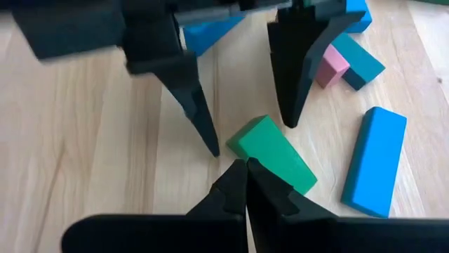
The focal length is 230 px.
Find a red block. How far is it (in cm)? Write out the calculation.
Location: (334, 65)
Opposite edges: (318, 82), (340, 54)
Apparent span = √((340 − 318)² + (82 − 54)²) = 36 px
Actual span ≈ 2.6 cm
Distance from the camera = focal length × actual span ÷ apparent span = 230 × 2.6 ÷ 36 = 16.6 cm
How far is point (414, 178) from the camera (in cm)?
16.3
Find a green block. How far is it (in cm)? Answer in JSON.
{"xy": [259, 143], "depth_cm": 14.7}
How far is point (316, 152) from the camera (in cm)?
17.0
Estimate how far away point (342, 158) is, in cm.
16.8
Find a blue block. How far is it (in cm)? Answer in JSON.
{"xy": [368, 188], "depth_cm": 14.7}
